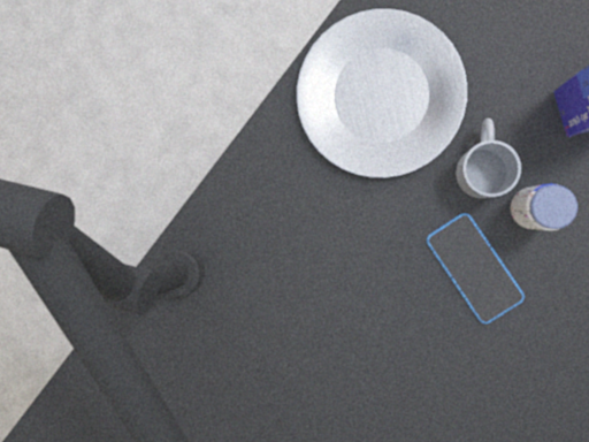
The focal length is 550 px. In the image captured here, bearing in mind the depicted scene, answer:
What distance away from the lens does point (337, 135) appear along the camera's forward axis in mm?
839

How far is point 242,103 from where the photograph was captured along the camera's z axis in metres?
1.699

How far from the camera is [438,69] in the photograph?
2.658ft

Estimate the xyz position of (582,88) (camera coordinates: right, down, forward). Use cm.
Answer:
(37.5, -17.3, 68.6)

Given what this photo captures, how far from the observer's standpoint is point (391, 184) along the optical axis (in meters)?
0.835

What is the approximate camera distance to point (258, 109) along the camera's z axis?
86.9 cm

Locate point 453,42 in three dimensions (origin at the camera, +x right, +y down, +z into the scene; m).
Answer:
(0.244, -0.274, 0.816)

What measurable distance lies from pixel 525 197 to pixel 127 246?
1.342 m

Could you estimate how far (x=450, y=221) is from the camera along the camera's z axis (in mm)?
815

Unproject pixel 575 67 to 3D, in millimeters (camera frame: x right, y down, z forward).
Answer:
(419, -229, 787)

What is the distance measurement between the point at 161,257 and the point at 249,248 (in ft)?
0.441

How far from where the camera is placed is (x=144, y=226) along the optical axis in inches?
69.16

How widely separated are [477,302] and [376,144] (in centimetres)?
28.2

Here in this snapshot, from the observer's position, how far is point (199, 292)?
88.9 centimetres

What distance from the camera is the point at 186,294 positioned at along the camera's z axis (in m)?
0.859

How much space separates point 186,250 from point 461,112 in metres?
0.472
